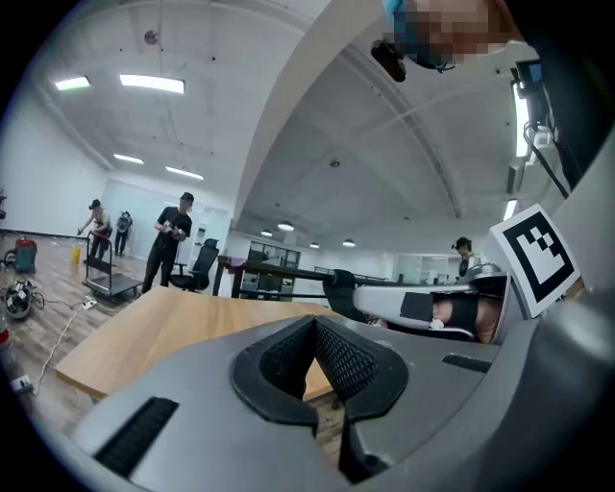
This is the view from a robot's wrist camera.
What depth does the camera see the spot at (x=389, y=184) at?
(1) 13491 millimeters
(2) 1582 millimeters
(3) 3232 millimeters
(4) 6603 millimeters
(3)
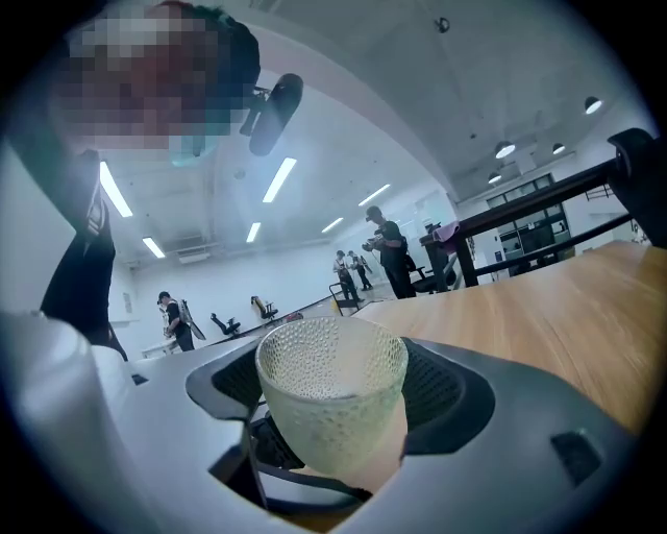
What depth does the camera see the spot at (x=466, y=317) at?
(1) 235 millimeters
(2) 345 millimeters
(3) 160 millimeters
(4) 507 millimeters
(2)
